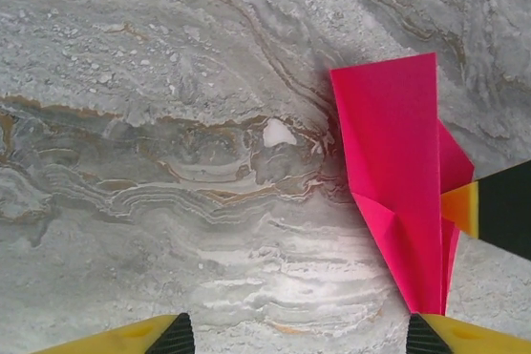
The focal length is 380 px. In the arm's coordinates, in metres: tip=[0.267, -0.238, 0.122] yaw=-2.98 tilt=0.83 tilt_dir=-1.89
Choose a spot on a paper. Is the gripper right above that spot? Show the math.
Paper: at (403, 157)
Spot straight below the gripper: (201, 315)
Error right in the image ≈ 0.100 m
Error up in the image ≈ 0.085 m
Image right, in the arm's axes = (cos(yaw), sin(yaw)) = (cos(-2.98), sin(-2.98)) = (-0.987, -0.161)
Image up, in the arm's axes = (-sin(yaw), cos(yaw)) = (0.161, -0.987)
Move = error right * image right + error up * image up = 0.100 * (-0.987, -0.161) + 0.085 * (0.161, -0.987) = (-0.085, -0.100) m
New position = tip + move = (0.267, -0.238) + (-0.085, -0.100) = (0.182, -0.338) m
Length of the move = sqrt((-0.085)^2 + (-0.100)^2) = 0.131 m
Lined up (within 0.02 m)? 0.131 >= 0.02, so no
